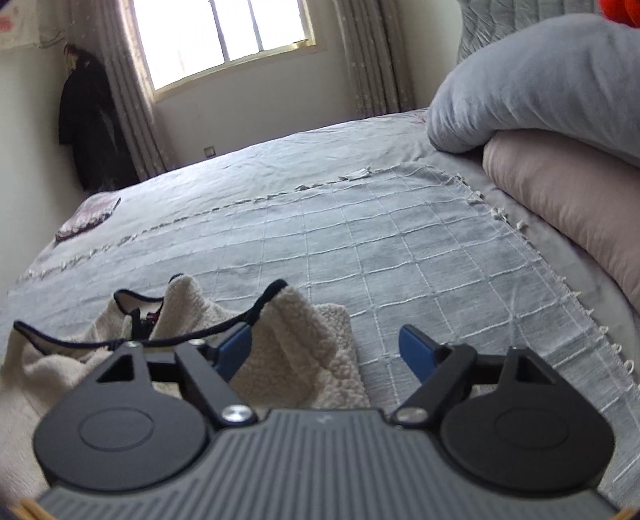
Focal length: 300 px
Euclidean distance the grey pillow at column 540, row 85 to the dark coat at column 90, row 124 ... 242.3 cm
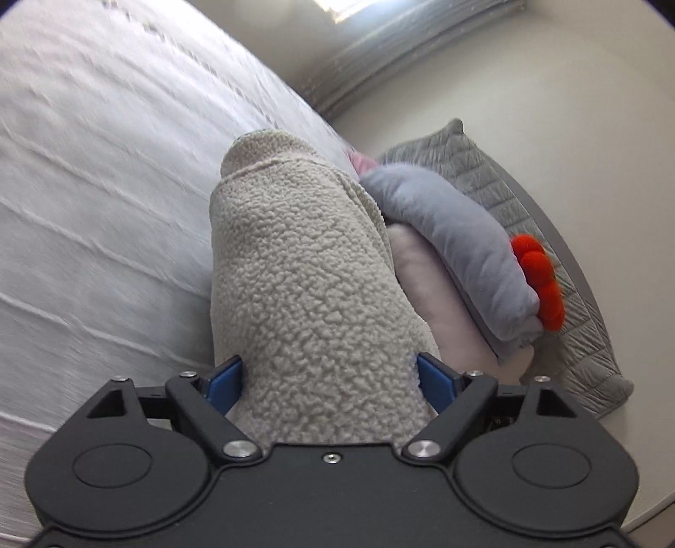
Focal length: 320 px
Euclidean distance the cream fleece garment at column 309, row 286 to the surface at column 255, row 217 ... 5.3 cm
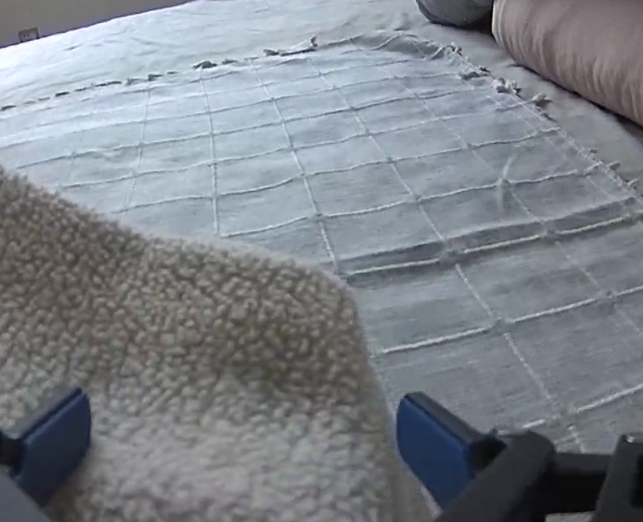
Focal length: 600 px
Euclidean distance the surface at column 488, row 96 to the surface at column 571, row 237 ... 26.3 cm
